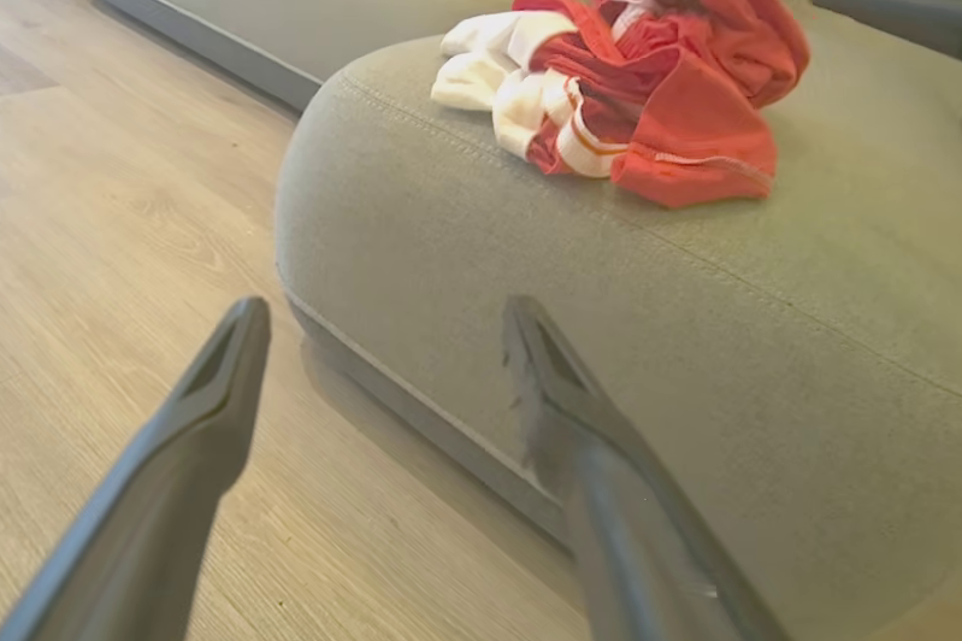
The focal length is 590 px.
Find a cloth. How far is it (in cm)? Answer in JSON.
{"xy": [625, 81], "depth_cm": 37.2}
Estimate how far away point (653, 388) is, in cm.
37.7
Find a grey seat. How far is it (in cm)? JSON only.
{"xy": [801, 328], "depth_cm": 33.0}
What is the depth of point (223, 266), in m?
0.78
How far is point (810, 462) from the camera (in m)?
0.33
